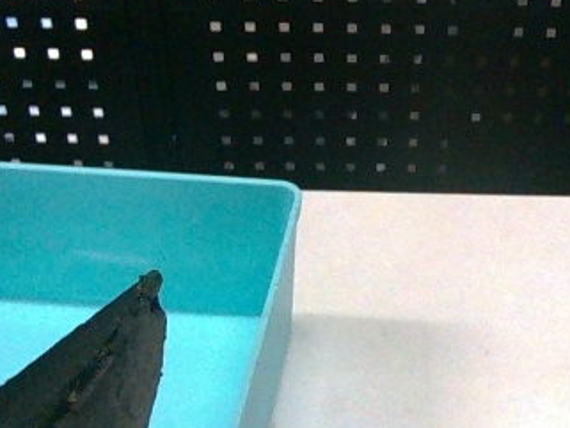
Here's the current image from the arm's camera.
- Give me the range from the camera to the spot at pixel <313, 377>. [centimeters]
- Approx. 42.1 cm
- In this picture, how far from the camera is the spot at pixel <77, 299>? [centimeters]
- Approx. 46.7 cm
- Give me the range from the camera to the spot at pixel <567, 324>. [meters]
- Approx. 0.441 m
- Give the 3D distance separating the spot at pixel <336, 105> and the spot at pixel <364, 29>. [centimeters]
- Approx. 10.0 cm
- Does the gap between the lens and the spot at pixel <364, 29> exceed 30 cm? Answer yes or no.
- Yes
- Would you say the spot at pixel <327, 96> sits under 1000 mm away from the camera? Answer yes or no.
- Yes
